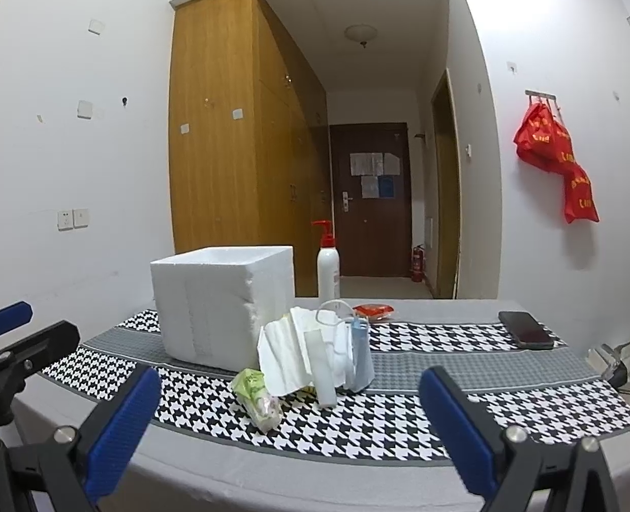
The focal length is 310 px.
Operator: how far away is the spot at (x=91, y=398) from the camera in this shot
Give it in inches.
Robot: Roughly 12.4 inches
Operator: Report the point-to-point distance between the spot at (x=253, y=392) and the dark phone at pixel (x=524, y=329). Give it in inches.
Robot: Roughly 19.2 inches
Operator: Camera-to-white pump bottle at pixel (x=328, y=269) range in inches?
Robot: Roughly 23.2 inches
Operator: Calculate the distance from the white pump bottle at pixel (x=328, y=269) to the spot at (x=140, y=265). Give it in inches.
Robot: Roughly 52.6 inches
Operator: How far away does the dark phone at pixel (x=524, y=329) sit from the point where this was shot in inches?
Robot: Roughly 18.5 inches
Operator: Distance of the spot at (x=140, y=265) from the lens in inches?
Robot: Roughly 59.3 inches
